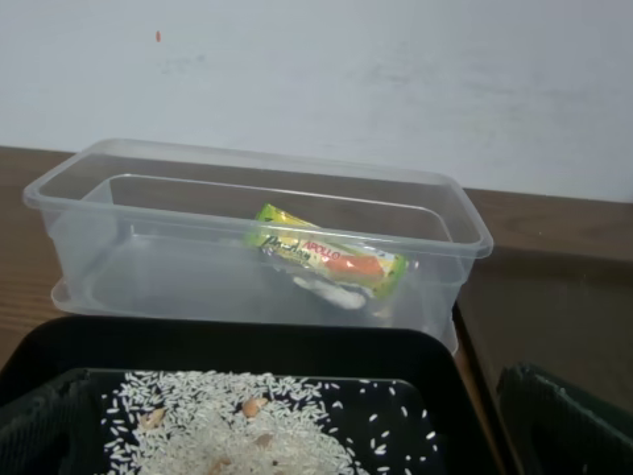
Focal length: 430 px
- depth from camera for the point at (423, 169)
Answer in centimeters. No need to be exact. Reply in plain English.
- Measured from the camera, the point at (423, 169) is 61 centimeters away.
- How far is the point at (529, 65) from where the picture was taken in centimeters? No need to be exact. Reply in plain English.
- The distance from the camera to the point at (529, 65) is 54 centimeters.
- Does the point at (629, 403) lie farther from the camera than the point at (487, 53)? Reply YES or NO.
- NO
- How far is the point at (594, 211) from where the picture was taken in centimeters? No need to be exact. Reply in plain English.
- The point at (594, 211) appears at a camera distance of 60 centimeters.
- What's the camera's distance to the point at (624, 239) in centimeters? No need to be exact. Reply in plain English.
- Along the camera's viewing axis, the point at (624, 239) is 54 centimeters out.
